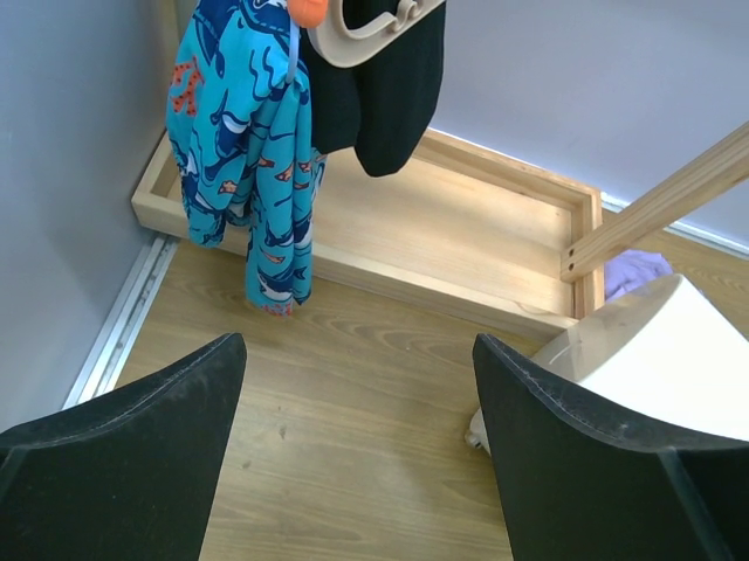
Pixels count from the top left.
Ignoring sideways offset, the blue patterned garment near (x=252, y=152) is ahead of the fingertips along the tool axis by 140 millimeters.
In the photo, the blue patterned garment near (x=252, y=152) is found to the left of the gripper.
